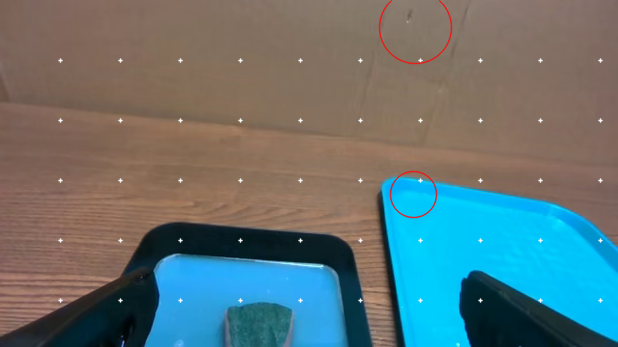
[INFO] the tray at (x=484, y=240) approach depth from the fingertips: 9.7in
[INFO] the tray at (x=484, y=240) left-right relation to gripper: right
